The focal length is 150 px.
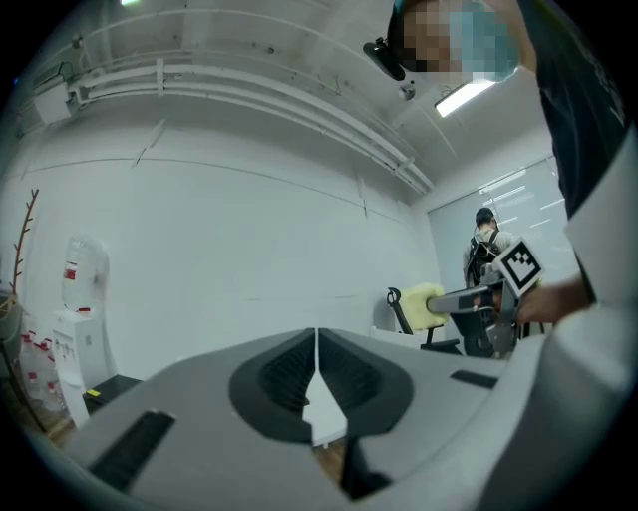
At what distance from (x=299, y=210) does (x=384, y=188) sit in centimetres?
178.8

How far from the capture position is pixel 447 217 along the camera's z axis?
2.051 meters

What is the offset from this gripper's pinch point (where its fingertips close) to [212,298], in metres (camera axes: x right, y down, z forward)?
(-0.697, 0.234, 0.734)

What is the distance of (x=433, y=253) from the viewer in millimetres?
2182

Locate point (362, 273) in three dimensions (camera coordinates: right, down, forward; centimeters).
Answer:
(46.1, 19.9, 153.6)

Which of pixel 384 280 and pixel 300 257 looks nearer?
pixel 300 257

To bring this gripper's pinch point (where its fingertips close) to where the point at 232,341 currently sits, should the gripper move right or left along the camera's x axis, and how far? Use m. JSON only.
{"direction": "left", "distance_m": 0.570}

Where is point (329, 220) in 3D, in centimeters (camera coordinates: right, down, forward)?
(11.1, -35.5, 149.9)

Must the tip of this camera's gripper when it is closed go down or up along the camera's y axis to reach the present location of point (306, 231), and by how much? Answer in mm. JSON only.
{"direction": "up", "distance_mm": 268}

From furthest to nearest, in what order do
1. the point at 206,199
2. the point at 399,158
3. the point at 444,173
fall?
the point at 444,173
the point at 399,158
the point at 206,199

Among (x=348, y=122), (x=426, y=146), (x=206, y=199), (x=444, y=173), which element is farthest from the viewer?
(x=426, y=146)

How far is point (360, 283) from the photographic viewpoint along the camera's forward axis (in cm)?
148.8

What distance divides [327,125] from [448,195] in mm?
2280

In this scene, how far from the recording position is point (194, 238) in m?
0.867

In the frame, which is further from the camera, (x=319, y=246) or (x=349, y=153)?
(x=349, y=153)

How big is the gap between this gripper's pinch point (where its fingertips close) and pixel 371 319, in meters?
1.572

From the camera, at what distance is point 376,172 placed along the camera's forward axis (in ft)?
7.793

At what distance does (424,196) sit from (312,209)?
2.390 metres

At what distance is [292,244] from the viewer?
1232 millimetres

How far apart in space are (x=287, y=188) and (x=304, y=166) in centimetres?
44.0

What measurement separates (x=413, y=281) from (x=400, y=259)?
43.6cm

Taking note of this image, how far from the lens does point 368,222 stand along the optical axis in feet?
5.967

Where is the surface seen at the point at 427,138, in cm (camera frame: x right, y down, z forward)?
(214.9, -231.3, 213.5)

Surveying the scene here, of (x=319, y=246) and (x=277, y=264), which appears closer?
(x=277, y=264)

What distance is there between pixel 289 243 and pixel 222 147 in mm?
1161

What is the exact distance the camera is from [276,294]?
1.063 m

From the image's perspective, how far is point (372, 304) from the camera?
59.20 inches
